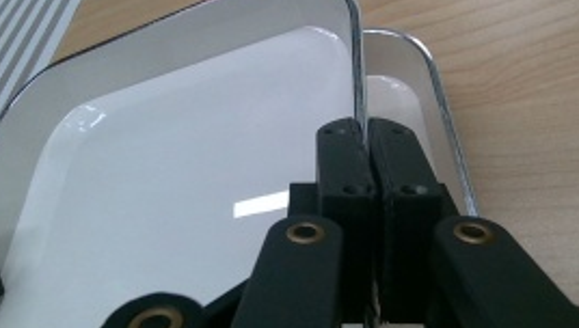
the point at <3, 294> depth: 17.1 cm
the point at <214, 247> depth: 14.9 cm
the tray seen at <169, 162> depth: 17.9 cm
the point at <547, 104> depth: 14.8 cm
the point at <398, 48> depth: 16.6 cm
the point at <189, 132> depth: 18.0 cm
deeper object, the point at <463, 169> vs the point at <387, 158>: The point at <463, 169>
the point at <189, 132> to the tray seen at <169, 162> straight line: 1.3 cm
